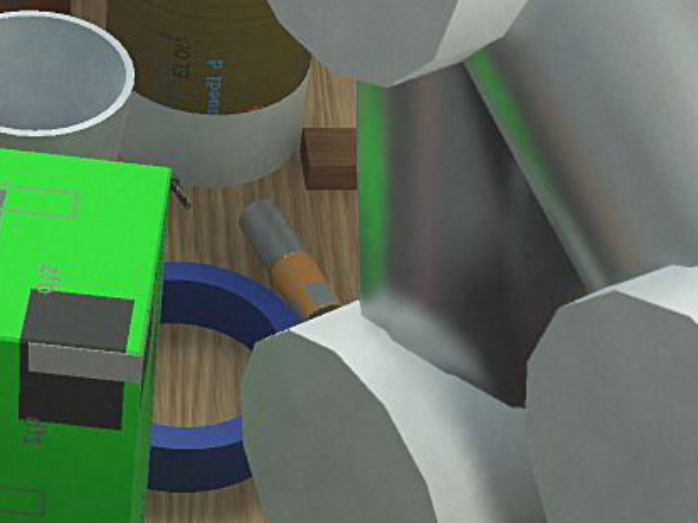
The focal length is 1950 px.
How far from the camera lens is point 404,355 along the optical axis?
0.440 m

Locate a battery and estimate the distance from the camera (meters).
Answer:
(286, 261), 0.776 meters

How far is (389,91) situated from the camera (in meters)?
0.410

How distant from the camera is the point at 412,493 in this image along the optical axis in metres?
0.431

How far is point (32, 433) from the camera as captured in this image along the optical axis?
1.697 ft

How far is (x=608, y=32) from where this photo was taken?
0.366 meters

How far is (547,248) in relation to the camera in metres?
0.419

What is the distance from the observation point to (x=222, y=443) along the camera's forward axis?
2.276ft

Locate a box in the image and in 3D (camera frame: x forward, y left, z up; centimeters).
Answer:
[19,417], at (51.3, 8.7, -4.1)
